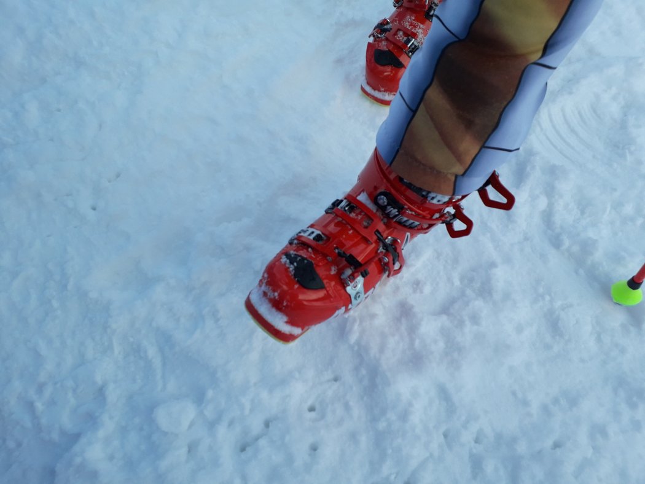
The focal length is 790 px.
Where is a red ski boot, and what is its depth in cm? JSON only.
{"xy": [351, 249], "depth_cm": 95.1}
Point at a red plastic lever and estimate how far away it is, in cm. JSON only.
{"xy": [499, 190], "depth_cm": 97.1}
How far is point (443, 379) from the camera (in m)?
0.962
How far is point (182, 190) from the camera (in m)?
1.092
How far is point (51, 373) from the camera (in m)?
0.923
